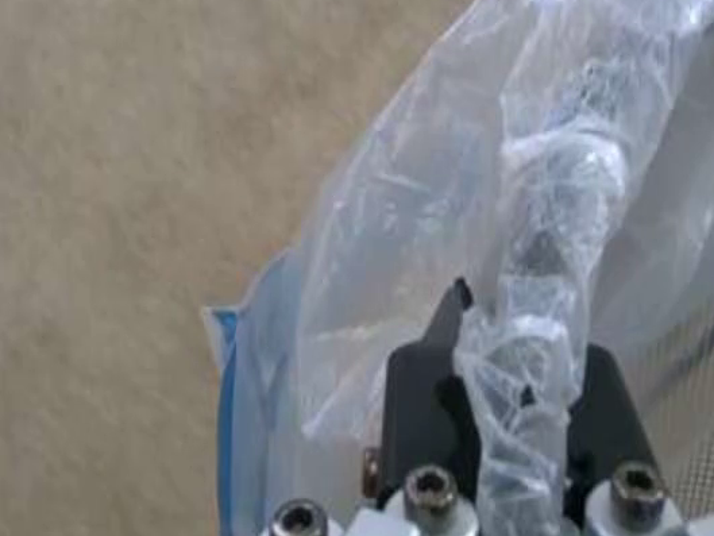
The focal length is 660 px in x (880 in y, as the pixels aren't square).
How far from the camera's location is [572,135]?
11.8 cm

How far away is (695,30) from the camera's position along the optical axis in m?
0.126

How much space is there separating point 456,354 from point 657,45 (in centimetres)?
6.1

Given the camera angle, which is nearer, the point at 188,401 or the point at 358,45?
the point at 188,401

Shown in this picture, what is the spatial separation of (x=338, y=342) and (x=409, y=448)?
5.7 cm

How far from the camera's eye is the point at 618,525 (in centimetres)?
8.9

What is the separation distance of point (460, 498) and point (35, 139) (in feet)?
1.849

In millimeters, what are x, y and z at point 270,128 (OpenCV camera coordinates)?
(-78, -96, 630)

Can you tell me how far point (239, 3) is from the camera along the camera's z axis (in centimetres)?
71.7

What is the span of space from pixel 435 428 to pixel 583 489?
25mm

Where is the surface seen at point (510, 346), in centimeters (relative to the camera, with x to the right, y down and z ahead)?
(2.5, 1.0, 10.4)

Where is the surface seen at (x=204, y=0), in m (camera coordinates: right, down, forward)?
(-0.153, -0.205, 0.709)

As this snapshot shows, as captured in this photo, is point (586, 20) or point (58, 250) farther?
point (58, 250)

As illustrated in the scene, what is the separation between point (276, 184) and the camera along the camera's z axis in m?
0.596

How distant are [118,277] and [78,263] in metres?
0.030

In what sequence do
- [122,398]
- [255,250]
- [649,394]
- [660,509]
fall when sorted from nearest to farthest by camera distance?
[660,509] < [649,394] < [122,398] < [255,250]

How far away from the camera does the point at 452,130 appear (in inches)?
5.91

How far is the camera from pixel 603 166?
0.378 feet

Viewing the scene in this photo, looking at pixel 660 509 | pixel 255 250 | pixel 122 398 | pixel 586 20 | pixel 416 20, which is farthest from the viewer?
pixel 416 20

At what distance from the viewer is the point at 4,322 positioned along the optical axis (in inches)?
19.08

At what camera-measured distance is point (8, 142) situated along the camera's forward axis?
0.570 meters

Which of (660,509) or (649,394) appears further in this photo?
(649,394)

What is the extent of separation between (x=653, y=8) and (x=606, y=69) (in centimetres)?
1.5
